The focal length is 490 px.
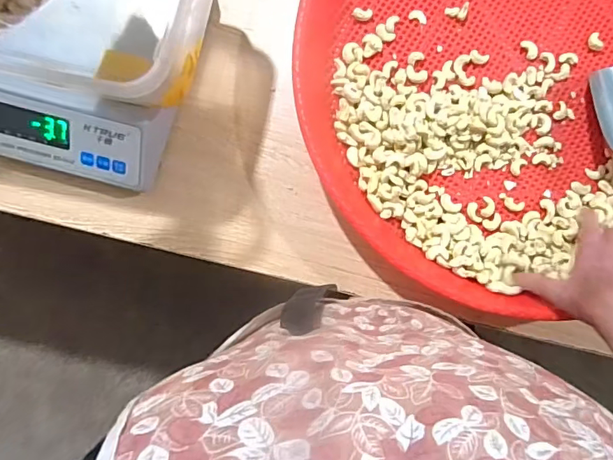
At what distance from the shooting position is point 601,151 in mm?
496

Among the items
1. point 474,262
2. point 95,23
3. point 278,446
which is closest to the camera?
point 278,446

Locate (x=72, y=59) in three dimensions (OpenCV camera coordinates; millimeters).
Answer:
(-223, -170, 533)

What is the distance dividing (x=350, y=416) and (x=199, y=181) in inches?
15.91

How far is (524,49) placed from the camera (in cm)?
51.2

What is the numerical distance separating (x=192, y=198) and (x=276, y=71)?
0.551 ft

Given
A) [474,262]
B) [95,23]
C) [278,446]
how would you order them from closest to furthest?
1. [278,446]
2. [474,262]
3. [95,23]

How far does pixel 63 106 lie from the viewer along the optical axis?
520 millimetres

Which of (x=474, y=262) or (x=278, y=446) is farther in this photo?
(x=474, y=262)

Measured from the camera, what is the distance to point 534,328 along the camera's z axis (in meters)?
0.50

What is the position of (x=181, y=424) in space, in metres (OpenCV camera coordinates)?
(-0.046, 0.076, 0.208)

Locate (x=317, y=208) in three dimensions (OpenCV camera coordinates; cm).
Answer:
(1.6, -2.5, 54.1)

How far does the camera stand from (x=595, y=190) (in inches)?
19.38

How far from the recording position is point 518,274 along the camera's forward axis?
46.1 centimetres

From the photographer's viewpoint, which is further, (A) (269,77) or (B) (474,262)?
(A) (269,77)

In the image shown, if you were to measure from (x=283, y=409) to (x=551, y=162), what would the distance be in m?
0.43

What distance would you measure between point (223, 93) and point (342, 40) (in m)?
0.14

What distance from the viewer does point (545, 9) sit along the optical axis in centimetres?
51.5

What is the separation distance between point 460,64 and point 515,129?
0.312 ft

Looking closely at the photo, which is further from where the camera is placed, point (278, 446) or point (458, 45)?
point (458, 45)

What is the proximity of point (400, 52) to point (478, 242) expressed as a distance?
0.23 m

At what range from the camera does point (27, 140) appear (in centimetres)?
54.6

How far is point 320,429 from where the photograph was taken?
0.632 feet
